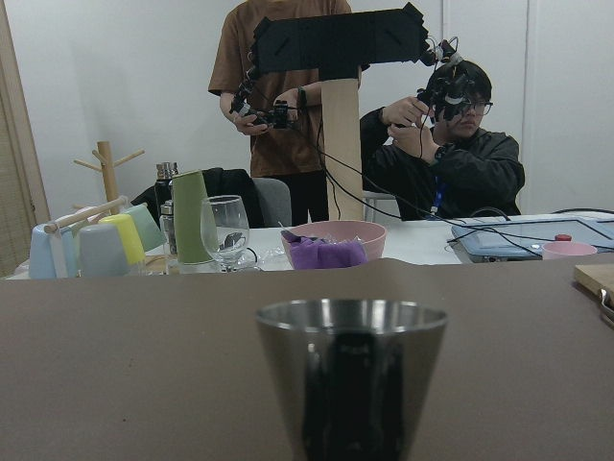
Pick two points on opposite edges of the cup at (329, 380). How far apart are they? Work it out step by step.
Actual size ≈ 7.3 cm
Edge pixels: (273, 380), (428, 380)
Size in the image = 428 - 273 = 155 px
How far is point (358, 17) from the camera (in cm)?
107.8
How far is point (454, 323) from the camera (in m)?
0.435
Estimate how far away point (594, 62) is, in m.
2.285
